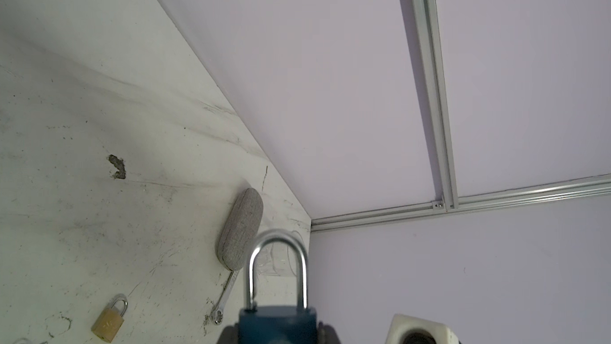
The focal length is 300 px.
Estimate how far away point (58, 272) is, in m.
0.301
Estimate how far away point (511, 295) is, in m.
0.647
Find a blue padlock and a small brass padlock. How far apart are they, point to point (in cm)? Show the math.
Blue padlock: at (277, 331), depth ≈ 8.4 cm
Small brass padlock: at (107, 324), depth ≈ 32.4 cm
Offset in the image plane ≈ 21.4 cm
Depth offset = 32.4 - 8.4 = 24.0 cm
Straight-line distance = √(offset in the image plane² + depth offset²) = √(21.4² + 24.0²) = 32.2 cm
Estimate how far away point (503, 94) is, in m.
0.550
